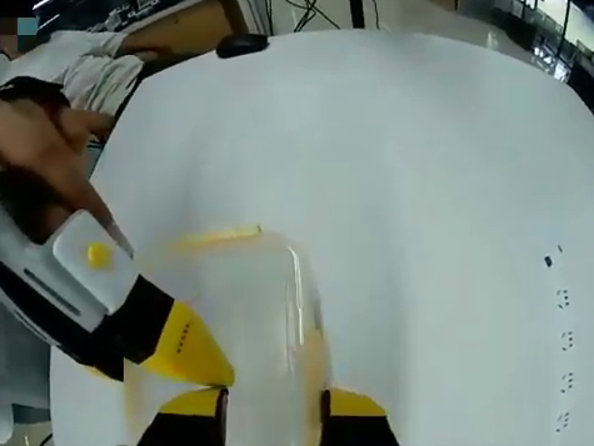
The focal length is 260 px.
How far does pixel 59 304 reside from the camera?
0.184 ft

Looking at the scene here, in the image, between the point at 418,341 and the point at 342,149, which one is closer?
the point at 418,341

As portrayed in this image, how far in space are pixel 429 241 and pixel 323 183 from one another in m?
0.109

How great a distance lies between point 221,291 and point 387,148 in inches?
8.37

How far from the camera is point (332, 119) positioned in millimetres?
285

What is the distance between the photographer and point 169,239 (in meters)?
0.242

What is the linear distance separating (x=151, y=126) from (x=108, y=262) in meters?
0.367

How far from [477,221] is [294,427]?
0.770 feet

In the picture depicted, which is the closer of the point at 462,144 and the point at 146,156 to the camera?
the point at 462,144

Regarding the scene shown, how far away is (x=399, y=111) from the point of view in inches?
11.03

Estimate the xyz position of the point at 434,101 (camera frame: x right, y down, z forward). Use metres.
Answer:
(0.182, -0.164, 0.286)

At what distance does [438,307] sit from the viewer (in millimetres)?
177

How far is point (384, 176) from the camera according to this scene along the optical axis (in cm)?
23.9

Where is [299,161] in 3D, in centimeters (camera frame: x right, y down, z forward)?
(0.3, -6.2, 26.0)

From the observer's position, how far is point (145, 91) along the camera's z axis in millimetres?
429

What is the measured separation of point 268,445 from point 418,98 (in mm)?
404

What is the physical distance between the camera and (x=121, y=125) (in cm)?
38.2

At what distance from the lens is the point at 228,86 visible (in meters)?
0.359

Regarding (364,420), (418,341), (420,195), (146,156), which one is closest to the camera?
(364,420)

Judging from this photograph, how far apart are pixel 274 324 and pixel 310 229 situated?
84 mm

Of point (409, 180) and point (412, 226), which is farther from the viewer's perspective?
point (409, 180)

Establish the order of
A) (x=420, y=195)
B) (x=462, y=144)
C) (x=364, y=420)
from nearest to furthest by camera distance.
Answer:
(x=364, y=420), (x=420, y=195), (x=462, y=144)

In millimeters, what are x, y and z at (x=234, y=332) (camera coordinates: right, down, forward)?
(-48, 86, 190)
